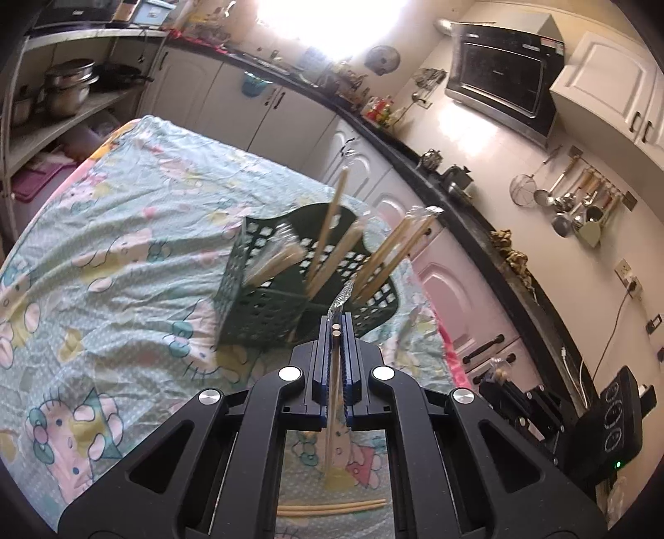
Q1. How distant is the green perforated basket at (266, 299) from pixel (146, 421)? Answer in cm. Round it.
A1. roughly 16 cm

Q2. Checking: how far is pixel (488, 78) from my camera right now? Answer in cm. Round it.
A2. roughly 98 cm

Q3. How far would I have to move to get from pixel (488, 78) to pixel (167, 245) in a straight line? Answer in cm. Round it.
A3. roughly 171 cm

Q4. Report the depth value at the green perforated basket at (266, 299). Answer in cm. Round it.
A4. roughly 21 cm

Q5. What's the range from the camera to pixel (216, 348)? Answer in cm. Round it.
A5. roughly 24 cm

